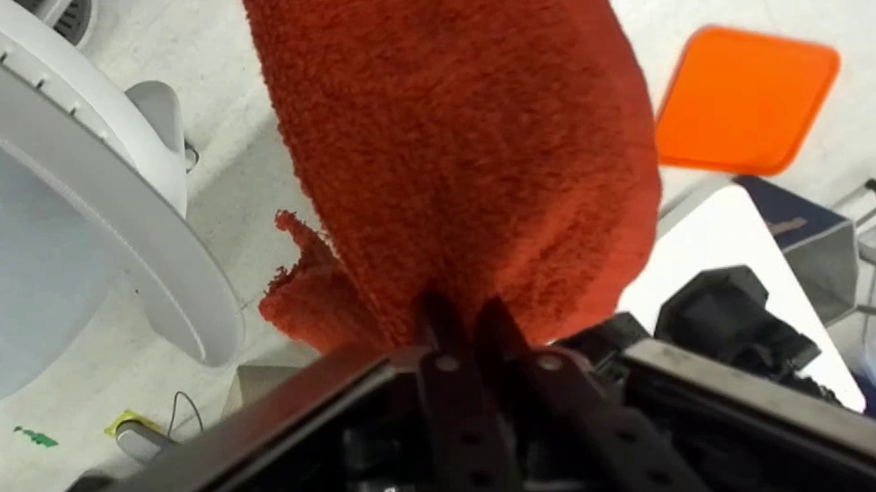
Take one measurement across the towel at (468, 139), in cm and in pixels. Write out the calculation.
Actual span ≈ 9.4 cm
Opposite edges: (287, 147), (654, 132)
Span in the image = √((654 - 287)² + (147 - 132)²) = 367 px
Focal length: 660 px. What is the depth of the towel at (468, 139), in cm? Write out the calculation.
Depth = focal length · actual span / span in the image = 660 · 9.4 / 367 = 16.9 cm
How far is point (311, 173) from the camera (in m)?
0.177
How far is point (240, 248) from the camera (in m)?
1.318
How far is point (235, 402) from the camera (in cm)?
141.4
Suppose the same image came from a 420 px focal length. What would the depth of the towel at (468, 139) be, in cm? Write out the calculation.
Depth = focal length · actual span / span in the image = 420 · 9.4 / 367 = 10.8 cm
